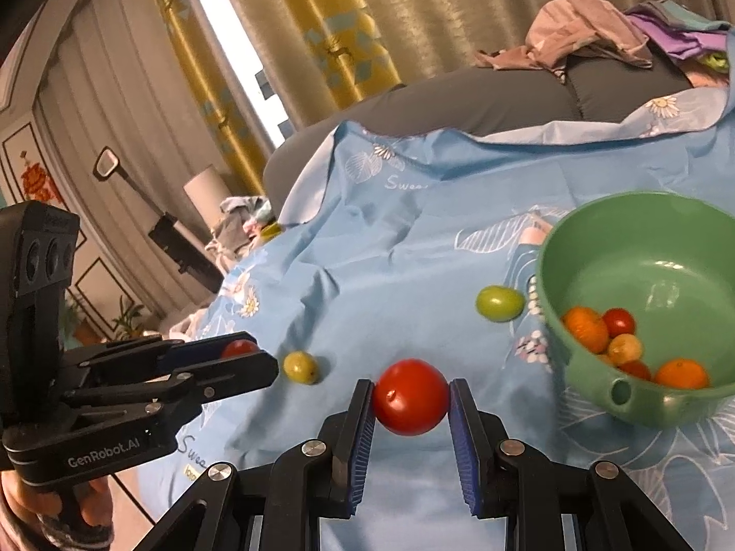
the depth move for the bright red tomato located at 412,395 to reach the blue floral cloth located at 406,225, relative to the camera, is farther
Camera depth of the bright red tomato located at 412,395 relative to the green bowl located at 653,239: closer.
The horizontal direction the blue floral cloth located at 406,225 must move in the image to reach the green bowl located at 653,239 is right.
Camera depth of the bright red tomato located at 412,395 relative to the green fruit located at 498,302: closer.
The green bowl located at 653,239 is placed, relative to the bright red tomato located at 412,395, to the right in this shot.
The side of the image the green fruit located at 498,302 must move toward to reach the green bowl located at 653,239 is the right.
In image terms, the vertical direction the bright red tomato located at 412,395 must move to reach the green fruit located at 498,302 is up.
